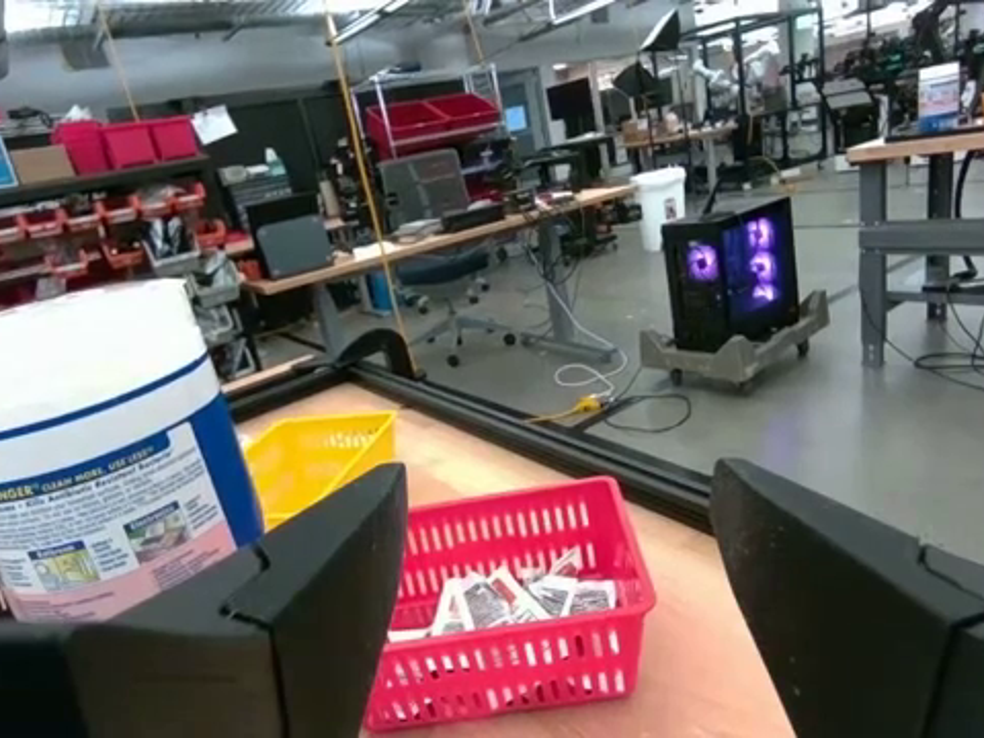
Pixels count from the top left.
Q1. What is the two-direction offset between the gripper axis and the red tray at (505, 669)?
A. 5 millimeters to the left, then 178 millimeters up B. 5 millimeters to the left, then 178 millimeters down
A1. B

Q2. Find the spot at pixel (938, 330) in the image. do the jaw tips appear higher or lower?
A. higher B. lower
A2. B

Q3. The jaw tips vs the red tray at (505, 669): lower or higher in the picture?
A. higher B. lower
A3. A

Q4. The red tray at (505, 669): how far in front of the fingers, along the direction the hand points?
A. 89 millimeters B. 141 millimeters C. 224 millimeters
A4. B

